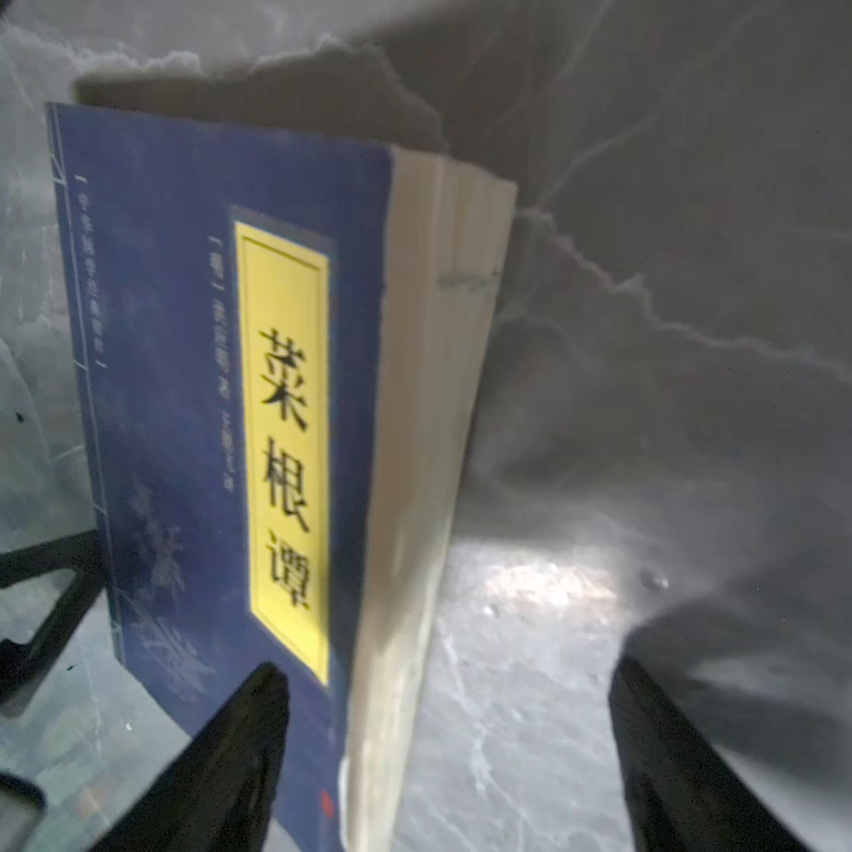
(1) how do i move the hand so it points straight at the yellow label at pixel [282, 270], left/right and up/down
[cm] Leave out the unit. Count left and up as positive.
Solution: +2.7, +7.0
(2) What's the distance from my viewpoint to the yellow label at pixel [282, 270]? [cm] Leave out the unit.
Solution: 8.6
